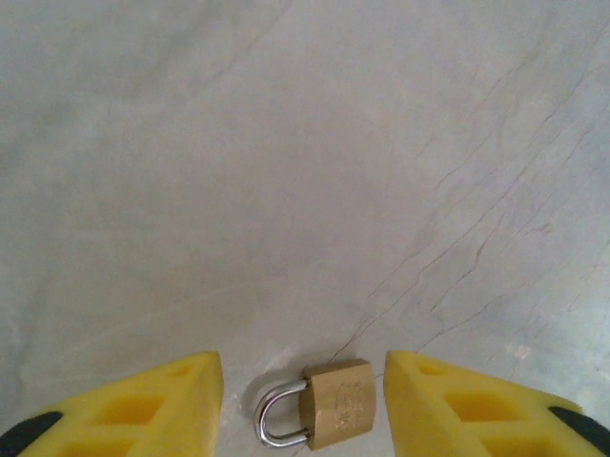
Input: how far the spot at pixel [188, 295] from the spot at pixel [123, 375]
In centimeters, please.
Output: About 2.7 centimeters.
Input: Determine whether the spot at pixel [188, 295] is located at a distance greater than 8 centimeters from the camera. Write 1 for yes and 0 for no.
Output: 1
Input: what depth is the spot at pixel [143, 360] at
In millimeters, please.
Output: Its depth is about 103 millimeters.
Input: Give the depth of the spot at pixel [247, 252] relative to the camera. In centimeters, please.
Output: It's roughly 11.5 centimeters from the lens.
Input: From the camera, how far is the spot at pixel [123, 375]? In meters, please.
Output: I'd say 0.101 meters.
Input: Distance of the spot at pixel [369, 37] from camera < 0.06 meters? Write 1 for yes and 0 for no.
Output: 0
